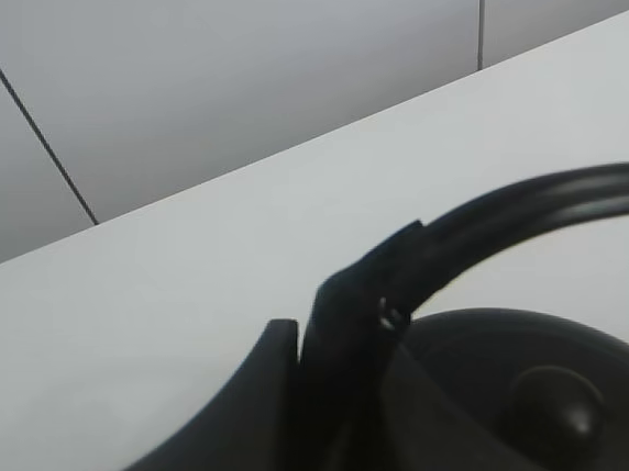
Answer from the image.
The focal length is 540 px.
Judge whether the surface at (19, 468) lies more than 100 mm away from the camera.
yes

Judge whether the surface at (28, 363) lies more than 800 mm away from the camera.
no

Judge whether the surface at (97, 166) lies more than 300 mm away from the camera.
yes

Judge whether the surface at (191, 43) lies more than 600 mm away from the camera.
no

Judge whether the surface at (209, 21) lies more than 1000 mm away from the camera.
no

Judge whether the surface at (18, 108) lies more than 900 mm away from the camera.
no

